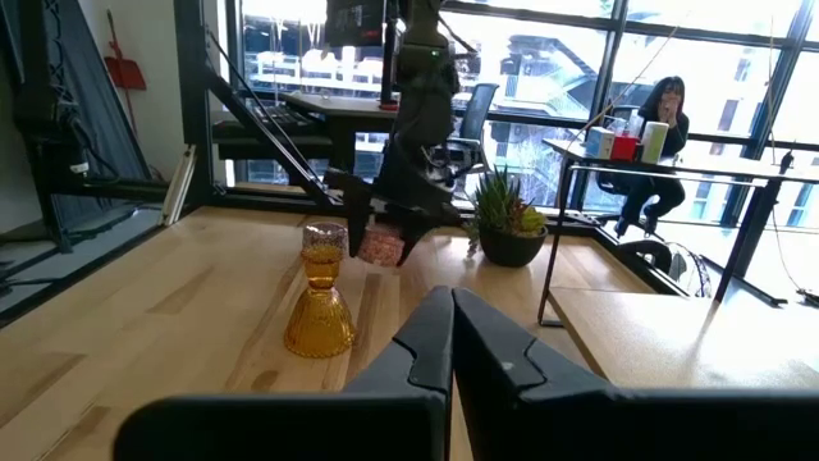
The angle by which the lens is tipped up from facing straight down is 71 deg.
